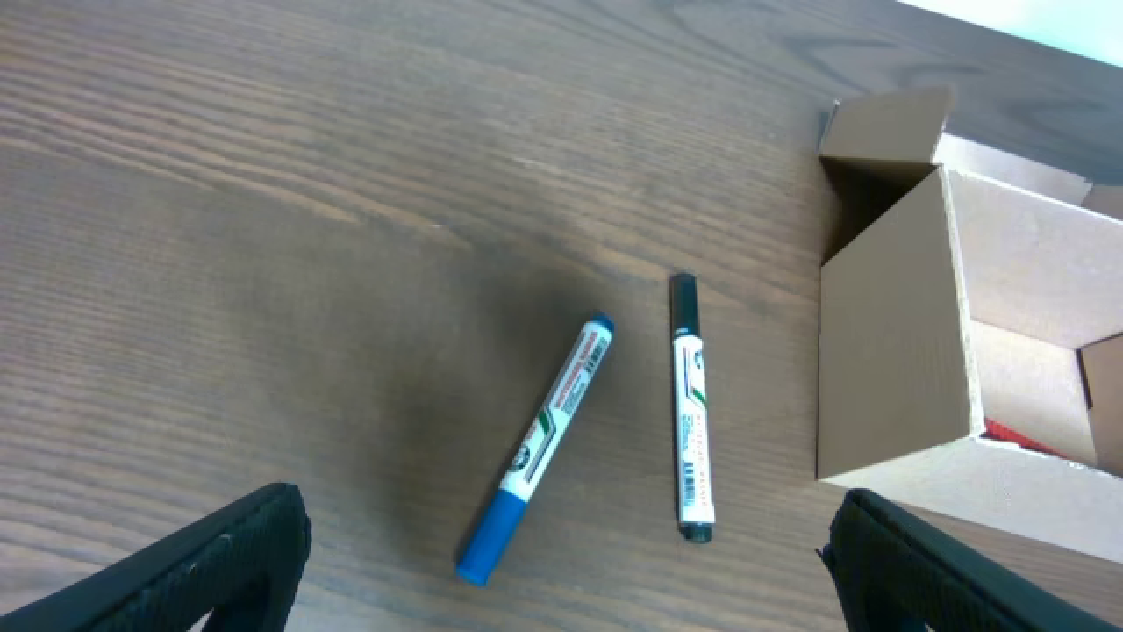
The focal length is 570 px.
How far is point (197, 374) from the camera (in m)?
0.260
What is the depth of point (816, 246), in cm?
36.3
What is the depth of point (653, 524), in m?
0.271
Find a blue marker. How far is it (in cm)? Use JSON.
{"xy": [497, 527], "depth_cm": 24.5}
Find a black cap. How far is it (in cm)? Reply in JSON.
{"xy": [685, 287], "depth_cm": 31.7}
